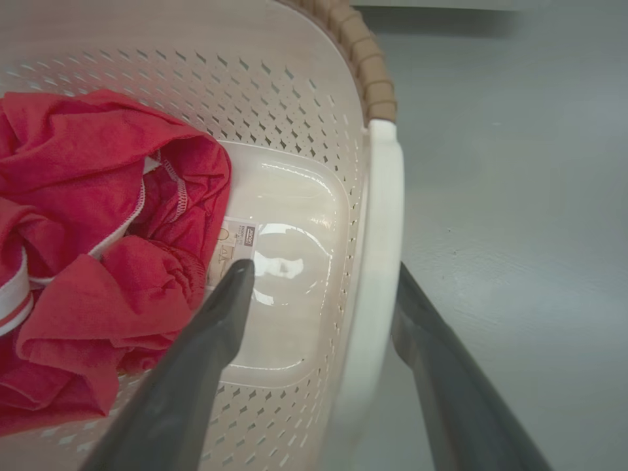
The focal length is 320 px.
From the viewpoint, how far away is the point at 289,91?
18.5cm

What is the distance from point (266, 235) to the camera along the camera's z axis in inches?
9.83

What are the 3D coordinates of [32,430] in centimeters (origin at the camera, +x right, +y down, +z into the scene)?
(-15.1, 10.4, 16.6)

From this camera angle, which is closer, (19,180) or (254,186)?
(19,180)

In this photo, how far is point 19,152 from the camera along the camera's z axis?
0.177 meters

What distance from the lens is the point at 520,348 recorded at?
213 mm

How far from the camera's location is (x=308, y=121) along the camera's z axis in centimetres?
20.0

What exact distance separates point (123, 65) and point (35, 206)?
0.315 ft

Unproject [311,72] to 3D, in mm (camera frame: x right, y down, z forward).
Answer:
(-1, -76, 159)

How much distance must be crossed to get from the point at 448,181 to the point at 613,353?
0.163 meters

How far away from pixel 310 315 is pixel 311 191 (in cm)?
9.2

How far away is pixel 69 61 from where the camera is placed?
0.204 meters

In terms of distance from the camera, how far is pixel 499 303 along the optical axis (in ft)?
0.720

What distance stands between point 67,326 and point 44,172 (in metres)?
0.087

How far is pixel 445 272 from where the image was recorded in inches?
9.06

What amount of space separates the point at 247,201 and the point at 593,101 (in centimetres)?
26.1

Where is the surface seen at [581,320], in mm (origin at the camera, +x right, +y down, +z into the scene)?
(183, 58, 207)

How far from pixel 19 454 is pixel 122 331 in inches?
2.96

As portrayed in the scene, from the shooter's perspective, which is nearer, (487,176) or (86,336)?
(86,336)

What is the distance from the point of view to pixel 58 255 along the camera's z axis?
180mm
